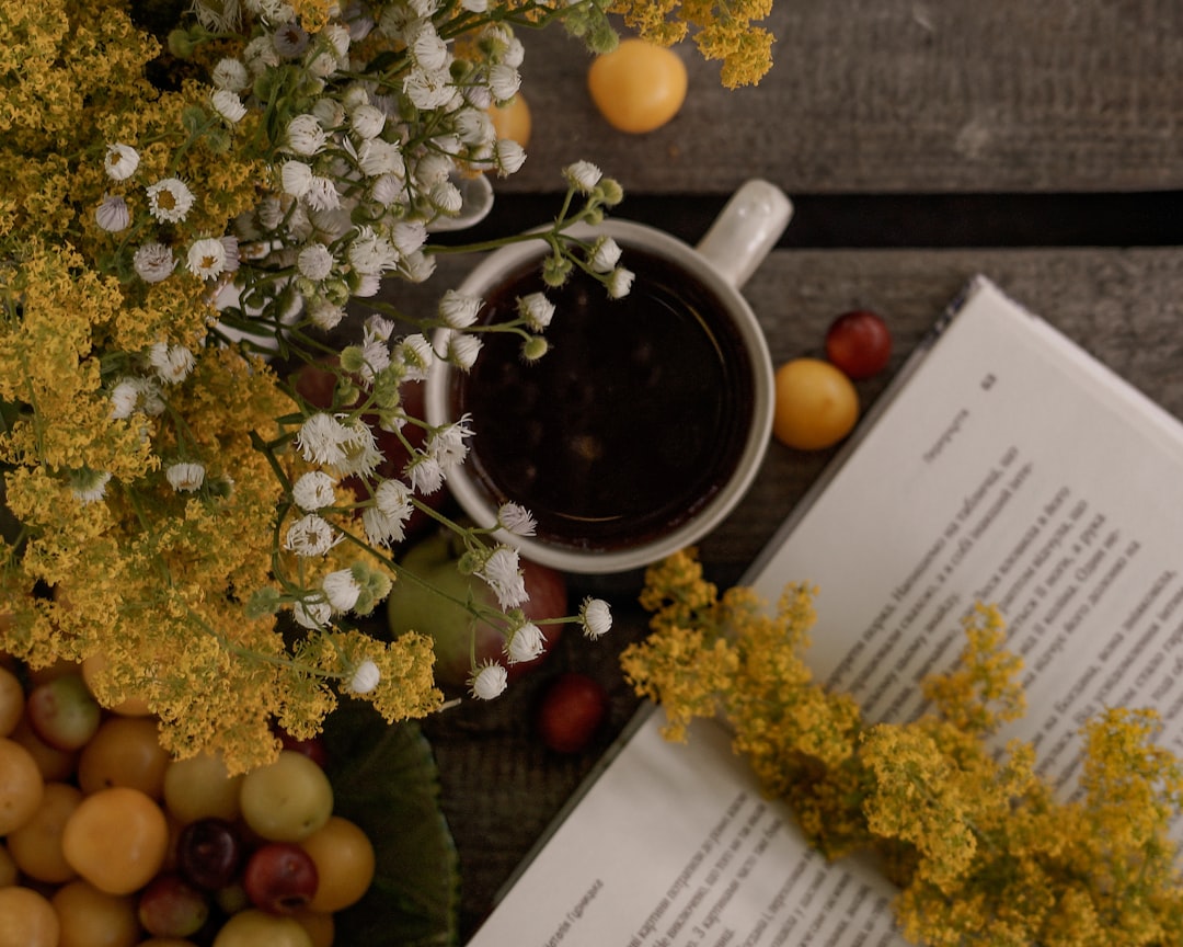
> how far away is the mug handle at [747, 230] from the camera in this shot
41.0 cm
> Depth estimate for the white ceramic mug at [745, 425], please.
40.8 cm
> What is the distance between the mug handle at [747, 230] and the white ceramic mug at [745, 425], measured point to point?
5.1 cm
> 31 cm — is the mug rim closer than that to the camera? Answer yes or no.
no
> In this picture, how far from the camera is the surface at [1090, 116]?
44.8 cm
